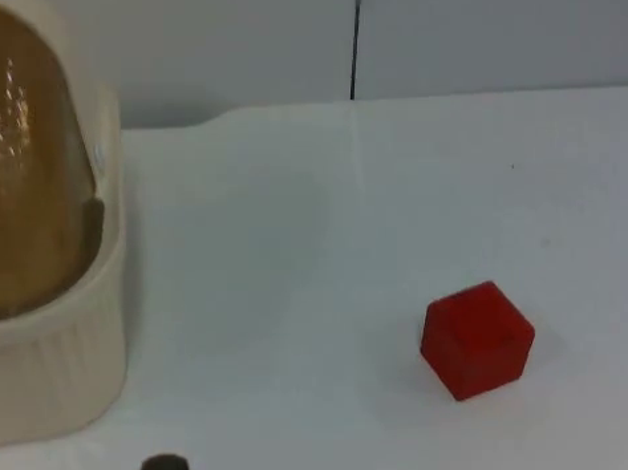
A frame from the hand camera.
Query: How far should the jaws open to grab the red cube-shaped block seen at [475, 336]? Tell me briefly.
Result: 7.3cm
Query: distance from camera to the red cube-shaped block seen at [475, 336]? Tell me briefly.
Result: 52.0cm.
